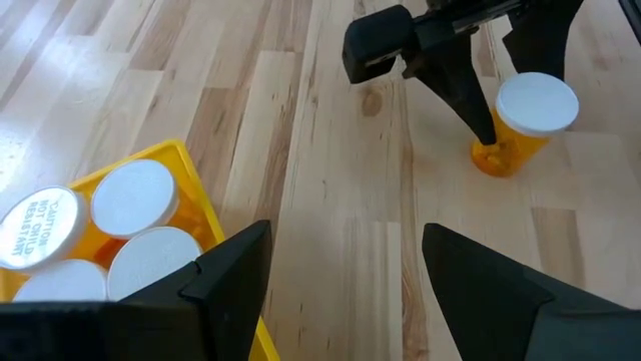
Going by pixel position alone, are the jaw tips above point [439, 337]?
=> yes
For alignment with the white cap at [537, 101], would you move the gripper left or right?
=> right
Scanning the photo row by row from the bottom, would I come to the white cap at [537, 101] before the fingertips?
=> no
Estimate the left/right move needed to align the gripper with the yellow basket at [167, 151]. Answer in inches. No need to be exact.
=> left by 4
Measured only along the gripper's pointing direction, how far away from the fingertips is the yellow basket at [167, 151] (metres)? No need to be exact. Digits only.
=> 0.10
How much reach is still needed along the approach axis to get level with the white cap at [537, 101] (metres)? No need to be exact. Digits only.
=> 0.11
